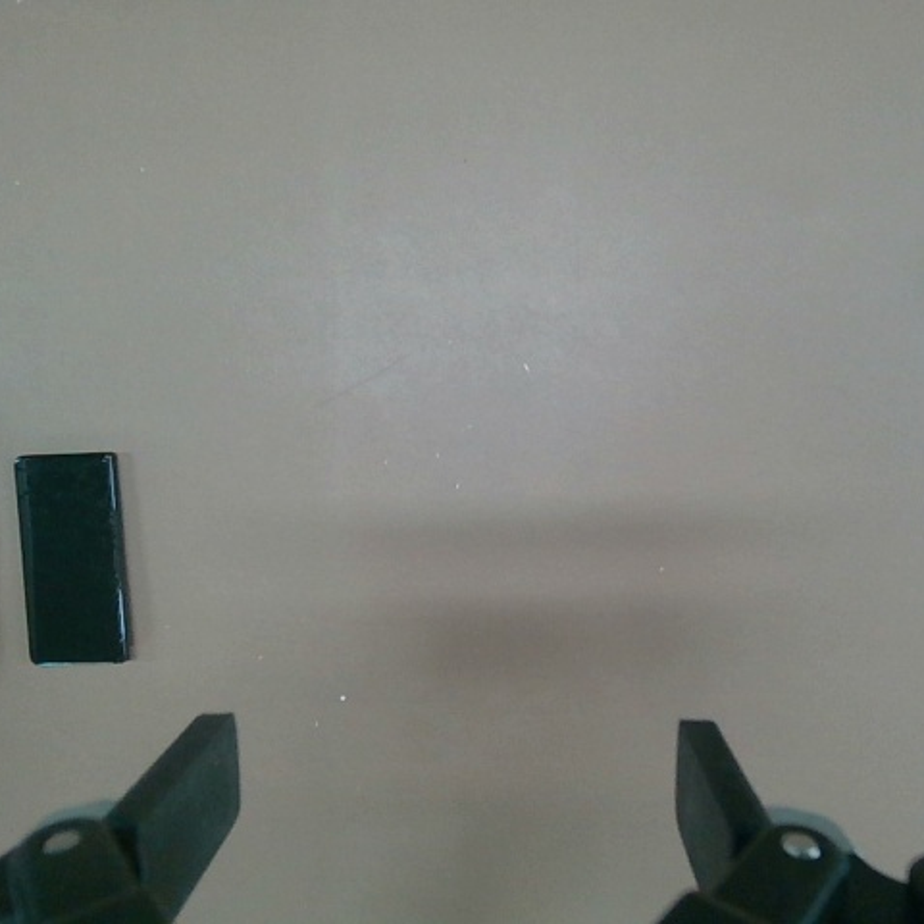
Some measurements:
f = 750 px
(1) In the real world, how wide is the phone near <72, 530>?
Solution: Roughly 3.0 in
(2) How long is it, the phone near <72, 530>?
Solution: Roughly 6.2 in
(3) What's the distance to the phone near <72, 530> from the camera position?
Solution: Roughly 21.6 in
